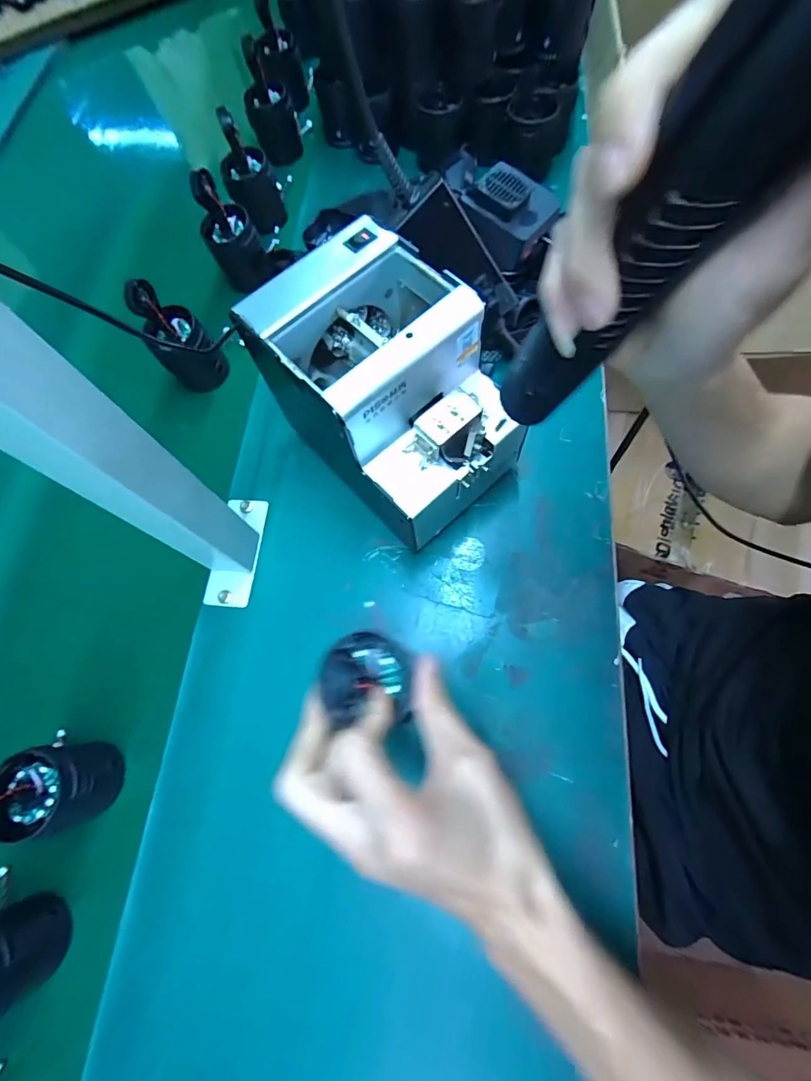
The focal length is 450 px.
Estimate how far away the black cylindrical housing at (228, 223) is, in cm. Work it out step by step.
Edge pixels: (192, 170), (258, 287)
Real span ≈ 14.2 cm
Span in pixels = √((258 - 192)² + (287 - 170)²) = 134 px
Depth = focal length · real span / span in pixels = 450 · 14.2 / 134 = 47.7 cm
